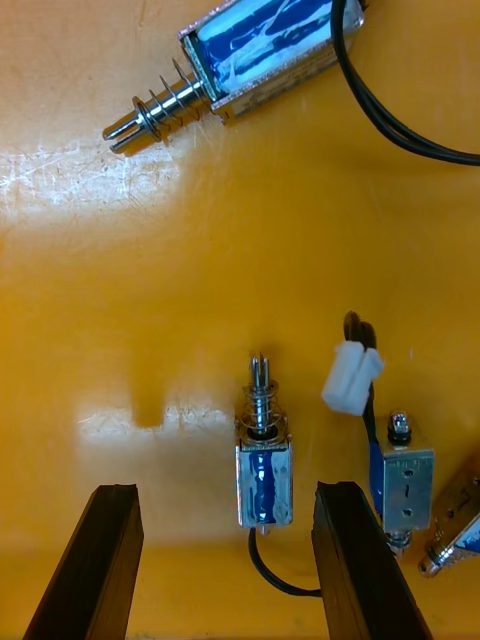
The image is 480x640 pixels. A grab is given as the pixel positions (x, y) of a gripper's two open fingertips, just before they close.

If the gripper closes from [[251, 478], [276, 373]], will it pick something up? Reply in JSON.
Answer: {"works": false, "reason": "too_narrow"}

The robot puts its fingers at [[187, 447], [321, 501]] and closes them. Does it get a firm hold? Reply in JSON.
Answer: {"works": true}

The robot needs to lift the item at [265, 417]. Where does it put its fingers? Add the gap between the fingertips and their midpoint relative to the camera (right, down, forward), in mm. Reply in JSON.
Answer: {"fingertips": [[198, 430], [328, 427]], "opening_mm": 38, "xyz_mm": [9, 34, 113]}

